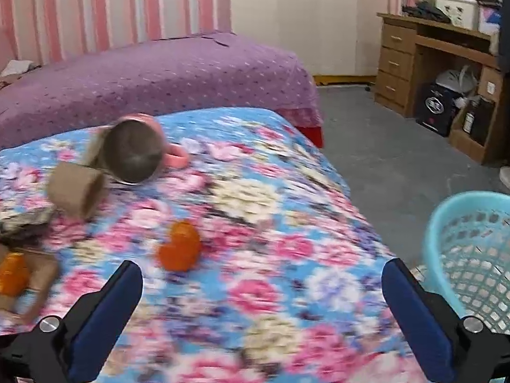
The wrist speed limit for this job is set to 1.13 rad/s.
Please work out how wide the thing located at (178, 245) is.
2.9 centimetres.
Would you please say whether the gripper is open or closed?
Open
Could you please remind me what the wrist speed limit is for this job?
The wrist speed limit is 1.13 rad/s.
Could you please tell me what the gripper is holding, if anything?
Nothing
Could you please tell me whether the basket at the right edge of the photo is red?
No, the basket is light blue.
